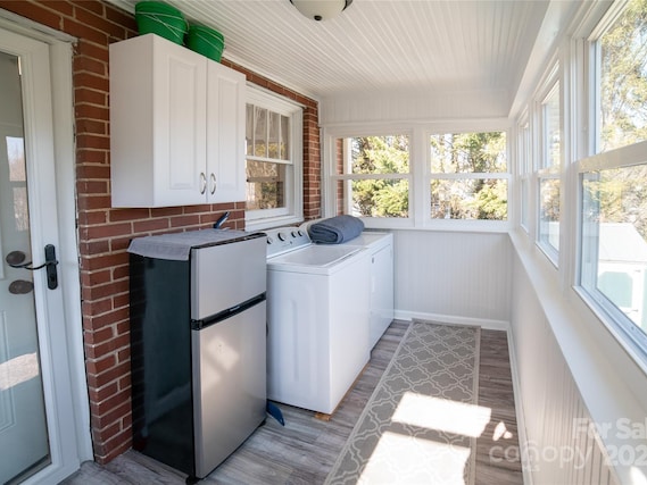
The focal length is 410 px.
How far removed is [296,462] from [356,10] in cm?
239

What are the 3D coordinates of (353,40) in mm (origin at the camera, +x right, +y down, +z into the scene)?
(188, -1288, 2590)

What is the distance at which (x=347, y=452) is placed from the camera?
85.2 inches

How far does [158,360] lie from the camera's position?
2.03m

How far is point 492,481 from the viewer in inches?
75.6

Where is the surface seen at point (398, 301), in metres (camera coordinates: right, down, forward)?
(0.80, 0.63, 4.33)

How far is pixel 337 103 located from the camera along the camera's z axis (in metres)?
4.26

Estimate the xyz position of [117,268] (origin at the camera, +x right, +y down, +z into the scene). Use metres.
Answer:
(-1.04, 0.13, 2.07)

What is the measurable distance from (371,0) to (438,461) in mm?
2362

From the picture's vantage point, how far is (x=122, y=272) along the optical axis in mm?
2097

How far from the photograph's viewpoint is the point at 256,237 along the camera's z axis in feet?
7.31

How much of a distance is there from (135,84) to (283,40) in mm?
1061

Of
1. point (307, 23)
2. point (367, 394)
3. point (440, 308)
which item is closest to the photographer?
point (307, 23)

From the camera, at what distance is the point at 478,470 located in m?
1.99

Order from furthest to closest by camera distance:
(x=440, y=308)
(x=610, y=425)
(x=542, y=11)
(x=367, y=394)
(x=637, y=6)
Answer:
(x=440, y=308) → (x=367, y=394) → (x=542, y=11) → (x=637, y=6) → (x=610, y=425)

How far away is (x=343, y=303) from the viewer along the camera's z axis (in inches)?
104

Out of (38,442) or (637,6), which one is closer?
(637,6)

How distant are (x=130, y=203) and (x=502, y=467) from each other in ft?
7.34

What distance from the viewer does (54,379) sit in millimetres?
1940

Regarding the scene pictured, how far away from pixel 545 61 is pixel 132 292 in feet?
8.24

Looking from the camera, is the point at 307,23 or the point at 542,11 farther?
the point at 307,23

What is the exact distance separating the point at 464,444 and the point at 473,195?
2.55 m
